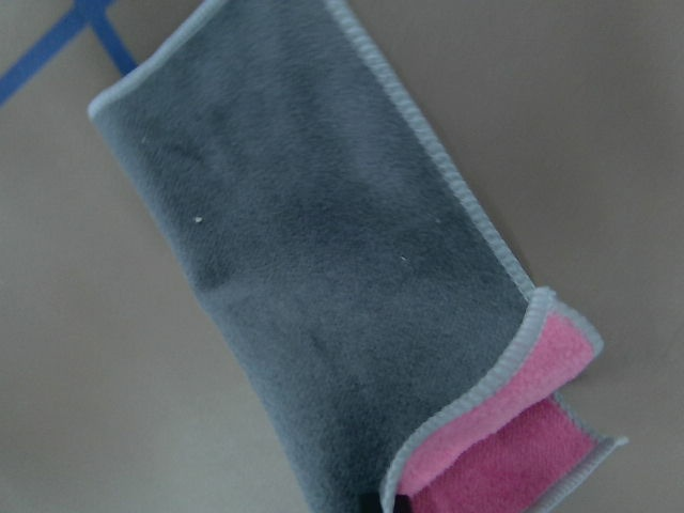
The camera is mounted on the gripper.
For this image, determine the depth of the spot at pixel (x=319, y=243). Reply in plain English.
The spot at pixel (x=319, y=243) has a depth from the camera of 22 centimetres.
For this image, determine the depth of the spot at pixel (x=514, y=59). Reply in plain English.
The spot at pixel (x=514, y=59) has a depth from the camera of 18 centimetres.
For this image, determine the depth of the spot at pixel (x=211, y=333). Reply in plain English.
The spot at pixel (x=211, y=333) has a depth from the camera of 26 centimetres.
